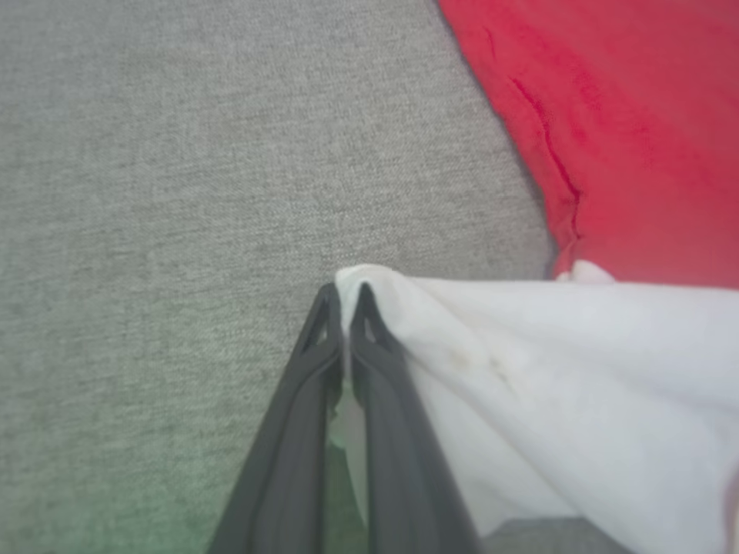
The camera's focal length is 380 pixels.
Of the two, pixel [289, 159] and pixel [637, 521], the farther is pixel [289, 159].
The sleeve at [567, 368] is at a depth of nine centimetres.
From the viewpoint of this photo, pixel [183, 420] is nine centimetres away.
